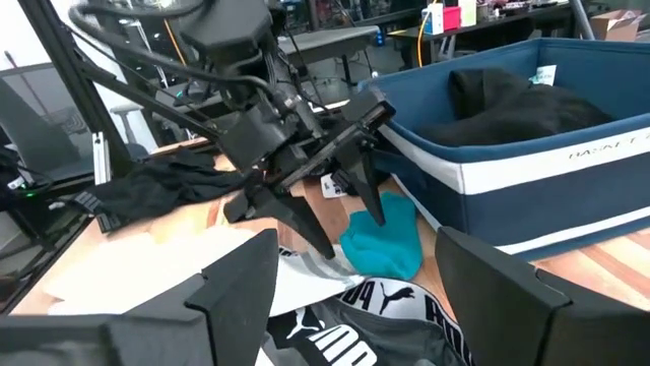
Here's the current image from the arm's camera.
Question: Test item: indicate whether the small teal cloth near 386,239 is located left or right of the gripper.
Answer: I'm going with right.

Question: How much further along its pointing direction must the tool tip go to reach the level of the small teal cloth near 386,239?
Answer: 0.198 m more.

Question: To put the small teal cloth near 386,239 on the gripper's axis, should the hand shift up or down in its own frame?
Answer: The gripper should go down.

